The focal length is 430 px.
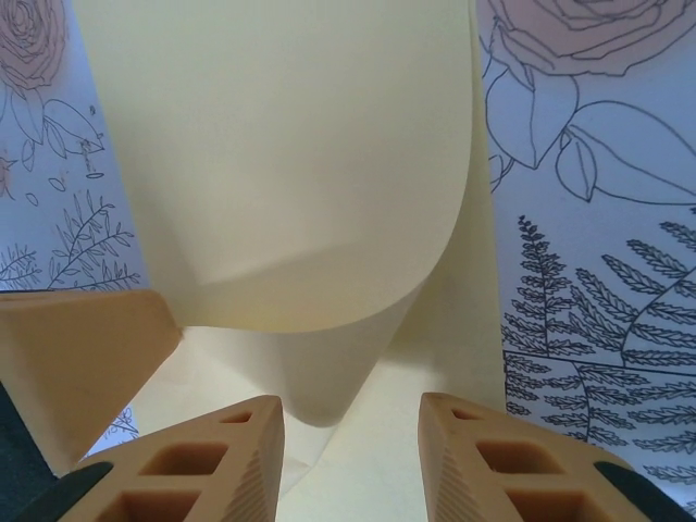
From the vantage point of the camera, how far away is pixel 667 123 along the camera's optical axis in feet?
0.227

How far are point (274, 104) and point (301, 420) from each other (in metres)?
0.083

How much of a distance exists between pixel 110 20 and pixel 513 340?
126 millimetres

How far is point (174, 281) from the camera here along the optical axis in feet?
0.412

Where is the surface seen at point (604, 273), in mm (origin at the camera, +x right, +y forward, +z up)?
(47, 79, -2)

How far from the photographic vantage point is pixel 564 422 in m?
0.089

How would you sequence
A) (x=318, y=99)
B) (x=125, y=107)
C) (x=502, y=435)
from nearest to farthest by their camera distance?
(x=502, y=435) → (x=318, y=99) → (x=125, y=107)

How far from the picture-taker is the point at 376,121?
89 millimetres

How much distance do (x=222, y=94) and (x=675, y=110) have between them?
0.091m

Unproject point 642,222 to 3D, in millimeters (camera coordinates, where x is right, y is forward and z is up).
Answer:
(51, 74, 7)

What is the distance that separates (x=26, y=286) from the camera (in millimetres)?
159

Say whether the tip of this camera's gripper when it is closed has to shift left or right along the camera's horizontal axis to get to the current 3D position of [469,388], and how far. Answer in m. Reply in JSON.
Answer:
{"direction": "right", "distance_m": 0.026}

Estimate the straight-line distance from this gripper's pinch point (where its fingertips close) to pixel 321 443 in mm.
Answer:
32

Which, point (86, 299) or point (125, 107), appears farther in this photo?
point (125, 107)

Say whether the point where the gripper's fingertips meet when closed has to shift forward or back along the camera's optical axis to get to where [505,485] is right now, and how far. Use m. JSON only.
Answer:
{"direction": "back", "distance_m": 0.034}

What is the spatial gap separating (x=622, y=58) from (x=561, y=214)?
0.088ft

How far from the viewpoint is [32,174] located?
0.459 feet

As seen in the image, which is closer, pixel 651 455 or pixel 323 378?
pixel 651 455

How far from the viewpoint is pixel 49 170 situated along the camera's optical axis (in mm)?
136

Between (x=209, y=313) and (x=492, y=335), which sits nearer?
(x=492, y=335)

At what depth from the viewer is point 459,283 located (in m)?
0.091

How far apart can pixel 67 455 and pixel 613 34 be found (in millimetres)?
122

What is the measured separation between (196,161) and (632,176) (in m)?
0.096

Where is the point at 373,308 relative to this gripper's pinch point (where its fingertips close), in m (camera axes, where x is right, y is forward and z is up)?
(0.005, 0.007, 0.023)

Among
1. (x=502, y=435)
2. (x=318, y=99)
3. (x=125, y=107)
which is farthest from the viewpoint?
(x=125, y=107)

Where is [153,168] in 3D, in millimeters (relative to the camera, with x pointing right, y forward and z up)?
(-54, 117, 25)

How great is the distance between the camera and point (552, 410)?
90 millimetres
